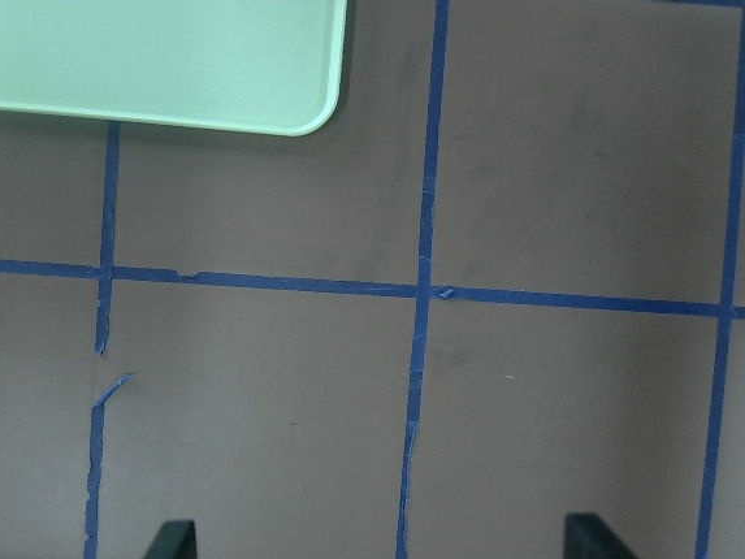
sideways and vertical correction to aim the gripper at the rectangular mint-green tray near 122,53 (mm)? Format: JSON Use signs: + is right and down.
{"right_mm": -172, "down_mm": -222}
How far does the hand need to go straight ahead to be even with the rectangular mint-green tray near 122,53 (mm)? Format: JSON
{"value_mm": 315}
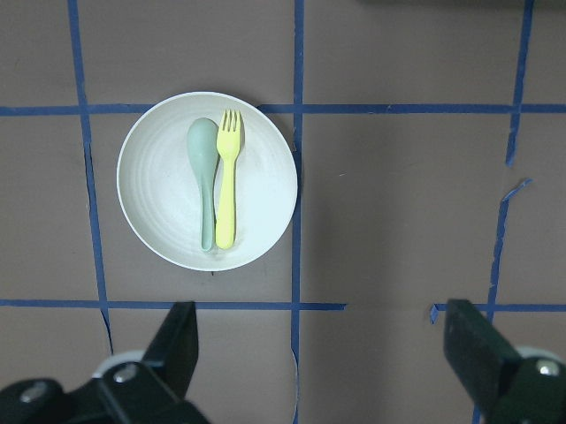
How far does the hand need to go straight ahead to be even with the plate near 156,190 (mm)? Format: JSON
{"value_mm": 319}
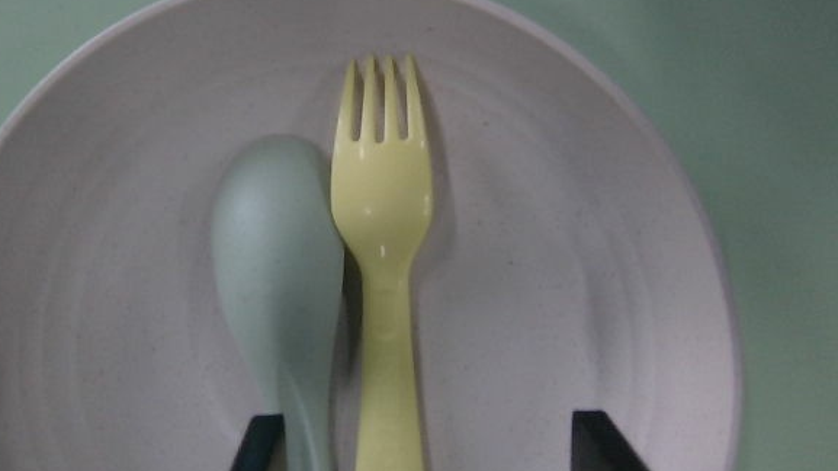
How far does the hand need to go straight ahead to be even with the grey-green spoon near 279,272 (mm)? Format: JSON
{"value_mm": 13}
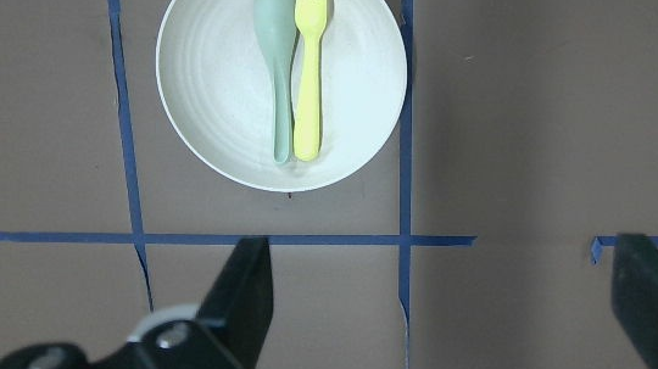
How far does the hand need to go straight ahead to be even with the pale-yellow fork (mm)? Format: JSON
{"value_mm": 307}
